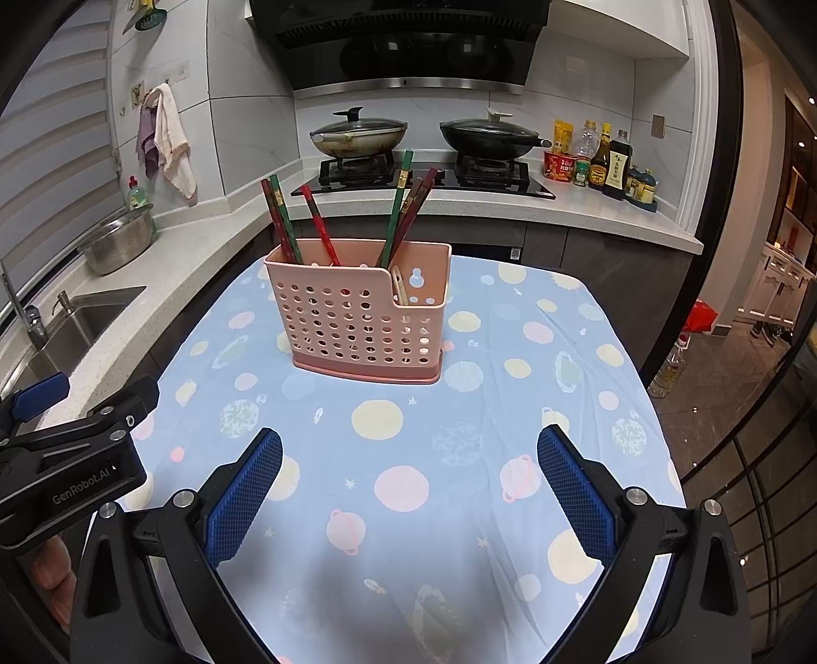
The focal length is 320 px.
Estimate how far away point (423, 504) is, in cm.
25.4
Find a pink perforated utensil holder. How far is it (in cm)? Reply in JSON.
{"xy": [344, 324], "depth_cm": 31.8}
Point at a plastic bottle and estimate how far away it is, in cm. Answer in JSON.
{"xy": [588, 141], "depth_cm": 92.3}
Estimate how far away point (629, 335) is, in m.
0.935
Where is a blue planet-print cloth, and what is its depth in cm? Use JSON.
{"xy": [412, 533], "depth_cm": 23.4}
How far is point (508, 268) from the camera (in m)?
0.531
